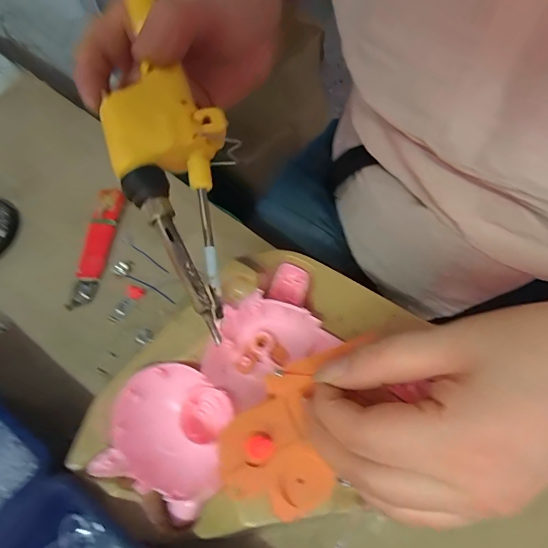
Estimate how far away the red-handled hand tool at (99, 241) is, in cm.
31.9
